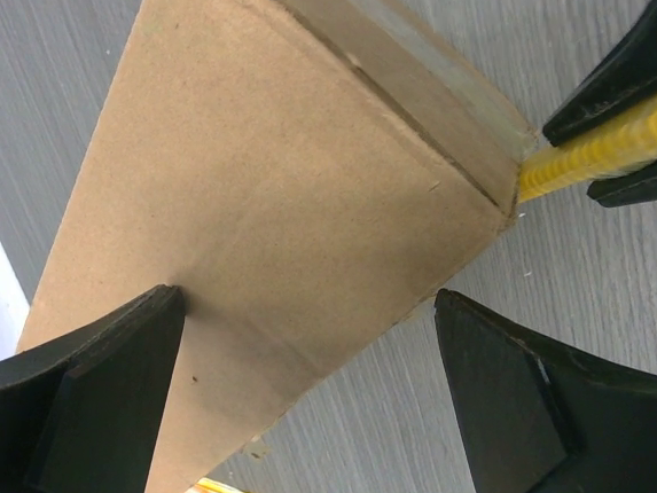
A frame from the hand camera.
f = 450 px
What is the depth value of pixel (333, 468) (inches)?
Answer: 15in.
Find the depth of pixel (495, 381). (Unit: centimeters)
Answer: 10cm.
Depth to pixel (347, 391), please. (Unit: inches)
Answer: 13in.
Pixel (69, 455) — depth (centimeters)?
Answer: 8cm.
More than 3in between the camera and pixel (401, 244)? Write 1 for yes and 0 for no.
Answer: 1
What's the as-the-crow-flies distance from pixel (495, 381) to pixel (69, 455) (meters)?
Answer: 0.09m.
